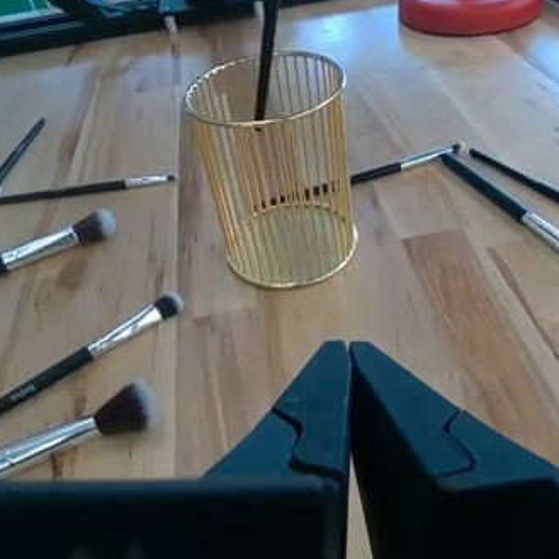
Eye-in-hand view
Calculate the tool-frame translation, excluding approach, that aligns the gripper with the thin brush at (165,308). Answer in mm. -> left 85, down 70
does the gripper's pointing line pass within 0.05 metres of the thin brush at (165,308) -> no
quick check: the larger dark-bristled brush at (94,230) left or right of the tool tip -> left
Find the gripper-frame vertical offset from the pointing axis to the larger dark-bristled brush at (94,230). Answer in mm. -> down 47
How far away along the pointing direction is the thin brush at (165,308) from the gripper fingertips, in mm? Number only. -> 180
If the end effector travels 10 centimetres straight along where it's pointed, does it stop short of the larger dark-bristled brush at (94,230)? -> yes
